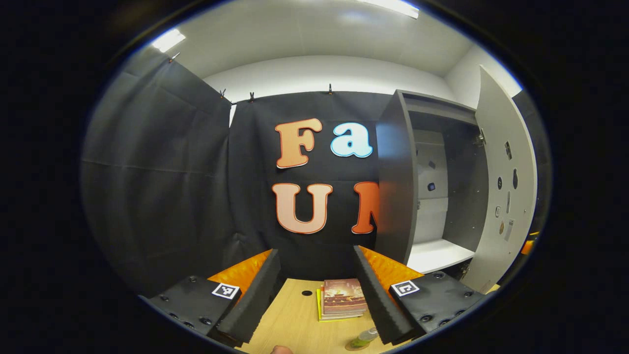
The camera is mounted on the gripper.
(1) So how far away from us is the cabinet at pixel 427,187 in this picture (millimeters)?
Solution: around 616 mm
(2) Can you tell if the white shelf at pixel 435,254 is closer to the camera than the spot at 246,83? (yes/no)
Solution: yes
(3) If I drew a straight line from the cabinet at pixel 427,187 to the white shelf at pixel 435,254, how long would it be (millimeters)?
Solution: around 366 mm
